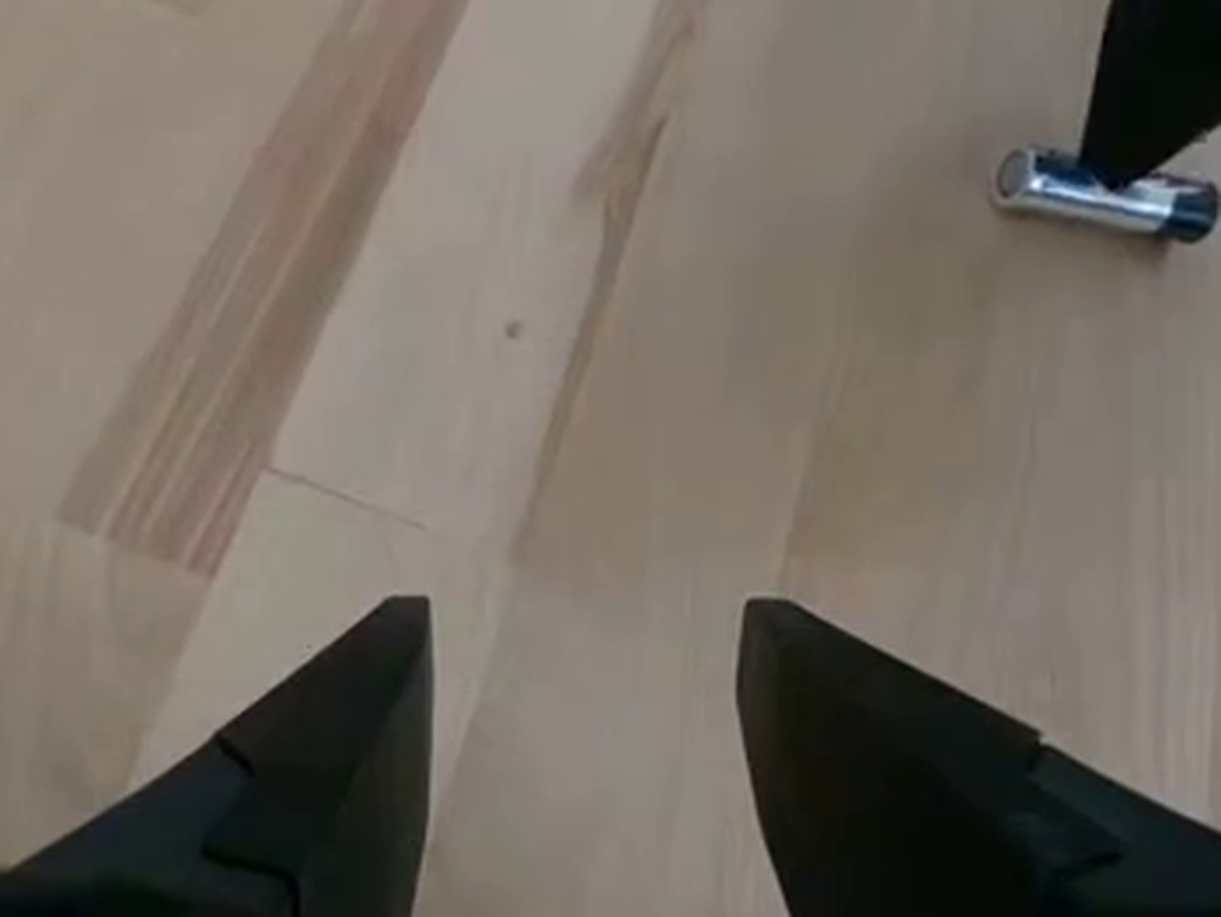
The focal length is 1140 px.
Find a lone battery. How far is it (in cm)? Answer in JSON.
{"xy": [1100, 193], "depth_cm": 25.1}
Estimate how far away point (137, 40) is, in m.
0.22
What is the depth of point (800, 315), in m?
0.23
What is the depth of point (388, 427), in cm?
20.3
